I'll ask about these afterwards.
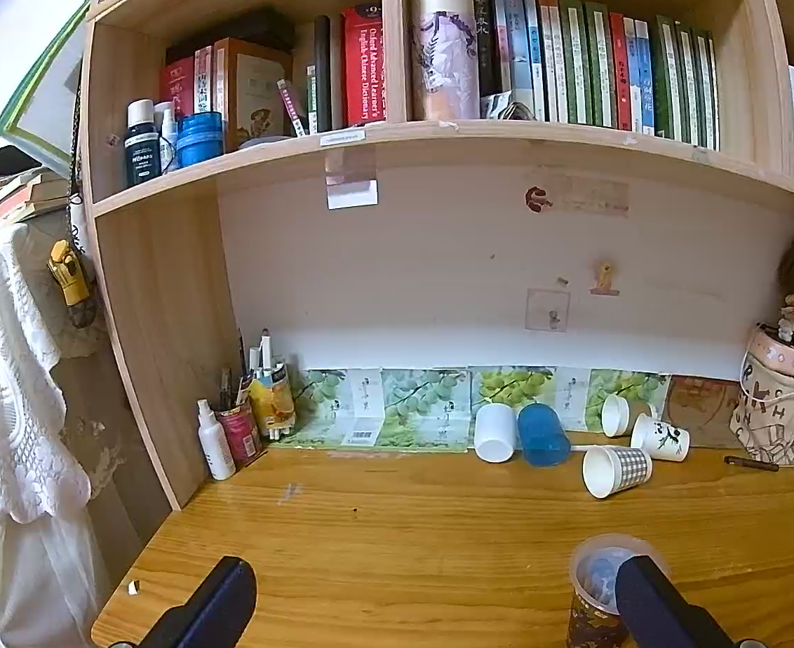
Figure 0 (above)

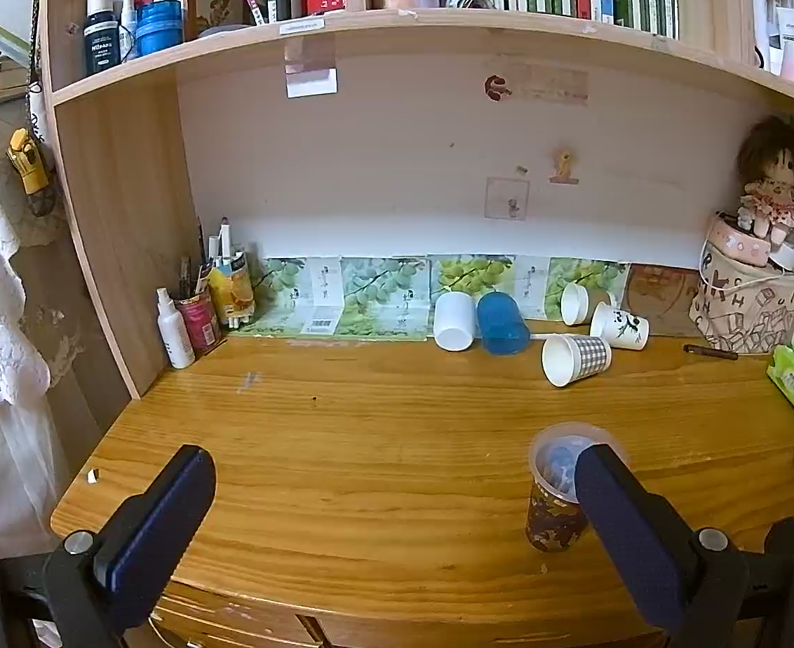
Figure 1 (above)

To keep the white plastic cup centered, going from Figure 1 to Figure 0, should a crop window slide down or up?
down

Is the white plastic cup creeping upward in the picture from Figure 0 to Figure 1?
yes

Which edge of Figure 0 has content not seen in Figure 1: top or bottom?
top

